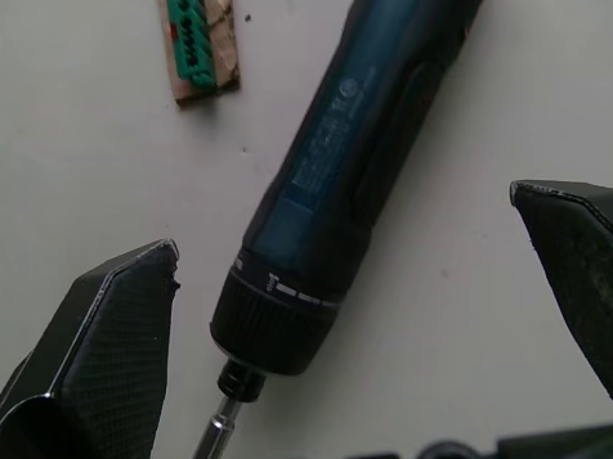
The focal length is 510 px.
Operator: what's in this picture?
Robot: a dark blue and black electric screwdriver with a metal bit lies on a pale surface between two black gripper fingers, with a small green piece on something brown near the top.
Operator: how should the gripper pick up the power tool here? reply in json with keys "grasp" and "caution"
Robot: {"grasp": "close the jaws across the narrow width of the handle, near the middle of the body", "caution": "avoid gripping the thin metal bit or the rotating collar"}
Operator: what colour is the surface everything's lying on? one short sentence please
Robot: it's a pale grey or off-white.
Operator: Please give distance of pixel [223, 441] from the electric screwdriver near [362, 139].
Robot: 10.9 centimeters
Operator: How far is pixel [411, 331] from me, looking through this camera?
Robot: 17.6 centimeters
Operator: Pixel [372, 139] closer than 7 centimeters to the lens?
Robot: no
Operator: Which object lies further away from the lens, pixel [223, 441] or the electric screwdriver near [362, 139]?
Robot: pixel [223, 441]
